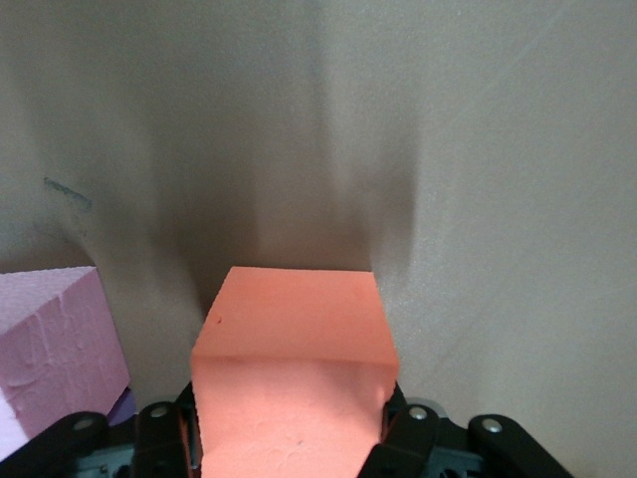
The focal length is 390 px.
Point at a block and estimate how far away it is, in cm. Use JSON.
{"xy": [295, 358], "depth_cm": 10.9}
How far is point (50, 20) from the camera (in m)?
0.134
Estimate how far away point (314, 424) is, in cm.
11.7
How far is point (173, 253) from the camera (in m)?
0.165
